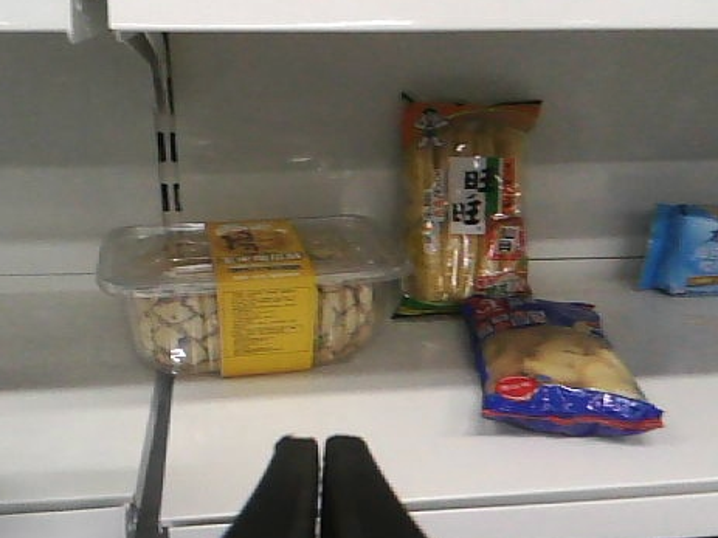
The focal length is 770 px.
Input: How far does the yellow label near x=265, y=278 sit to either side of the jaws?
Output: Around 36mm left.
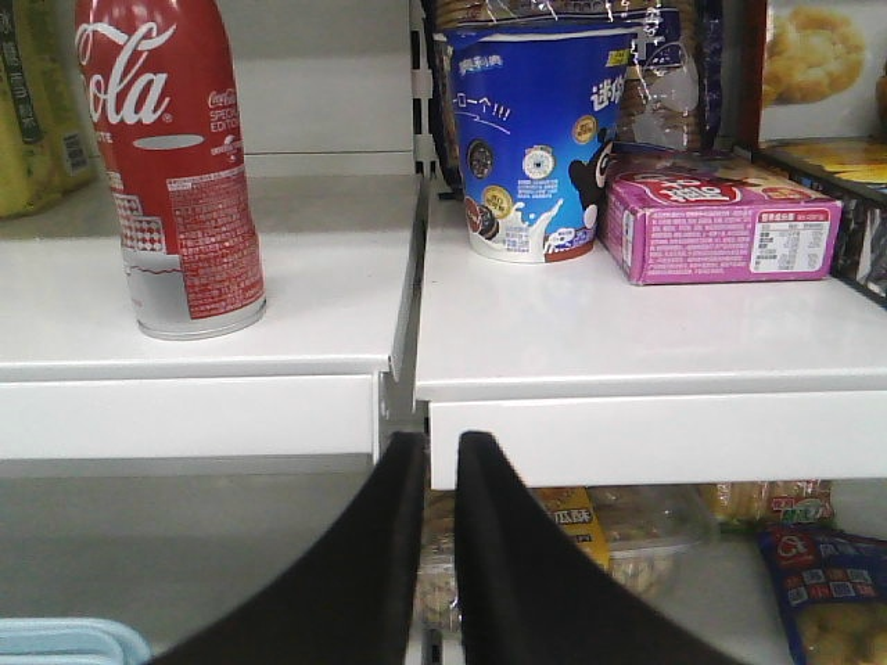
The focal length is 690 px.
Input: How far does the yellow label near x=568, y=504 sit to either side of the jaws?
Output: Around 97mm right.
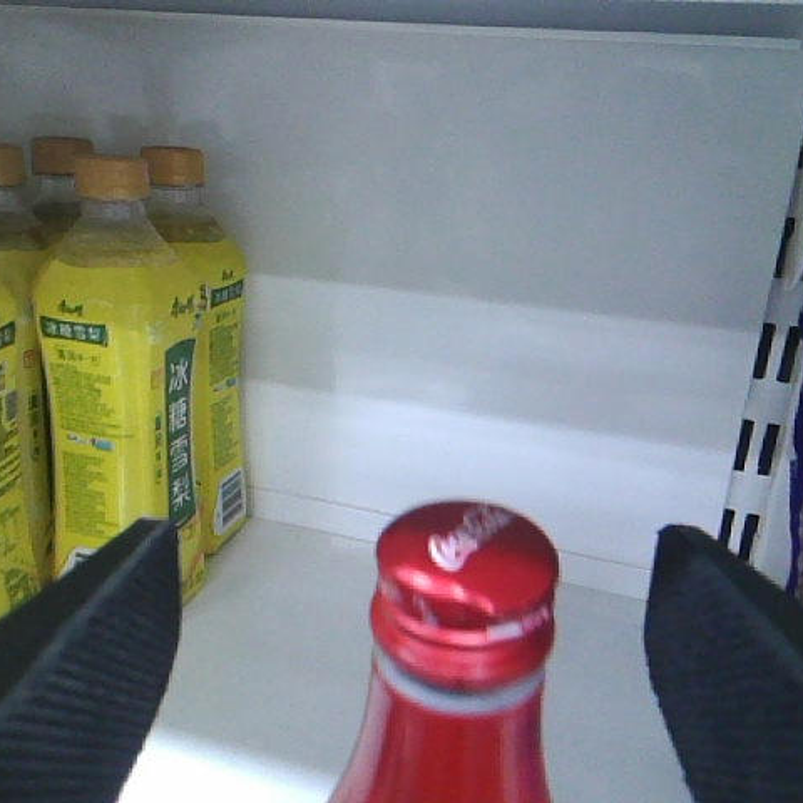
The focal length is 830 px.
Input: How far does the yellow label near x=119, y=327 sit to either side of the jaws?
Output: Around 123mm left.
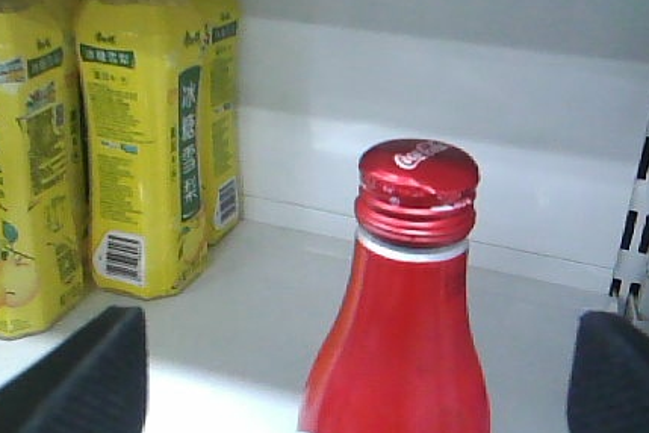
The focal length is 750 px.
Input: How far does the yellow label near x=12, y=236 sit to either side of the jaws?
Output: Around 175mm left.
